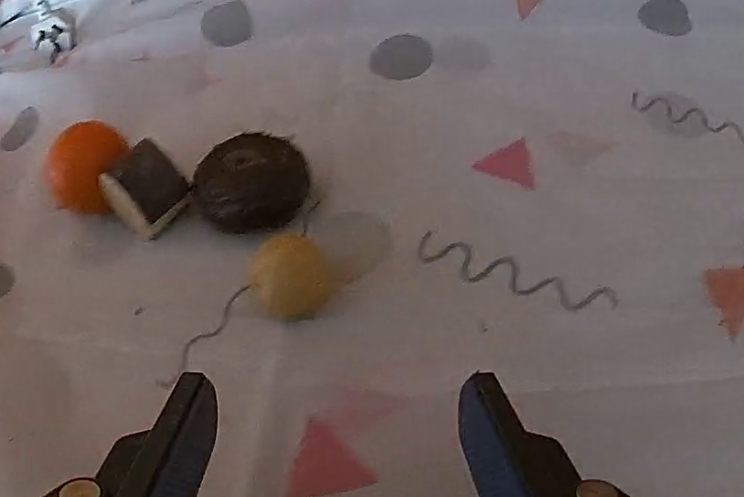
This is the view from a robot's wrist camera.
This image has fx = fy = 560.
If this photo were cut into a left photo and a right photo, which one, left or right, would the dark round fruit at (251, 170) mostly fit into?
Answer:
left
Calling sorted(objects, key=lambda o: o.y) on pixel coordinates with y pointing down, which is last, the dark round fruit at (251, 170) or the pale yellow fruit at (289, 277)?
Answer:
the pale yellow fruit
If the dark block at (153, 185) tows the pale yellow fruit at (289, 277) behind it, which way is the pair heading in the image, right or left?
Answer:
left
Reading the image line by line, starting at the top like a page of text, which of the dark block at (153, 185) or the pale yellow fruit at (289, 277) comes earlier?
Answer:
the dark block
If a sideways scanning beam hits the dark block at (153, 185) after the pale yellow fruit at (289, 277), is it travelling toward the right or left?
Answer:
left
